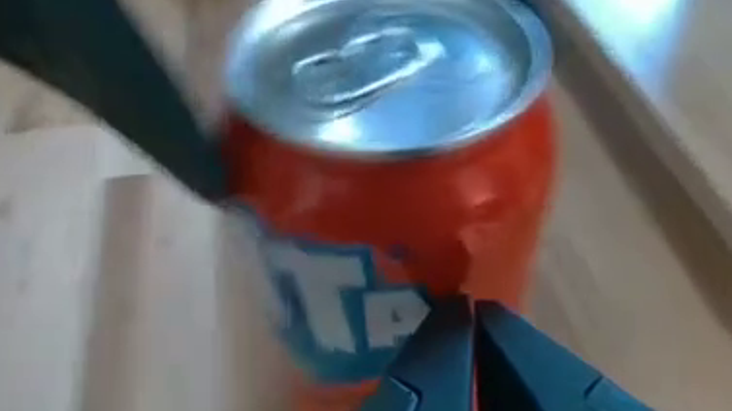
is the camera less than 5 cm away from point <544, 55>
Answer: No
